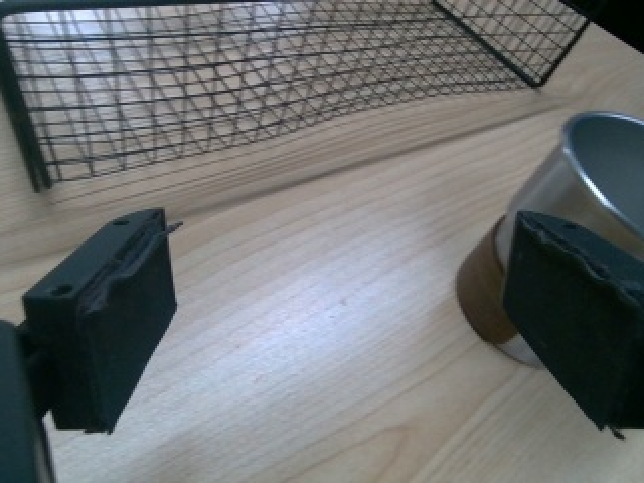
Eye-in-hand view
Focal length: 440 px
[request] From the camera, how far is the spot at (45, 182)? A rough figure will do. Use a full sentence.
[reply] The spot at (45, 182) has a depth from the camera of 0.18 meters.
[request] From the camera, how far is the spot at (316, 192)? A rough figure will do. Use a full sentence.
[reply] The spot at (316, 192) has a depth from the camera of 0.23 meters.
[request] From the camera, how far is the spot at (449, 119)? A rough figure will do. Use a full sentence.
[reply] The spot at (449, 119) has a depth from the camera of 0.30 meters.
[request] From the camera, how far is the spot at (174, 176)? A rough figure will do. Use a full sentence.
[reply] The spot at (174, 176) has a depth from the camera of 0.21 meters.
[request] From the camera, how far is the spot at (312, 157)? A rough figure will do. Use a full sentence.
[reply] The spot at (312, 157) has a depth from the camera of 0.24 meters.
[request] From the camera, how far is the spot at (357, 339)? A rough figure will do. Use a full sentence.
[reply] The spot at (357, 339) has a depth from the camera of 0.18 meters.
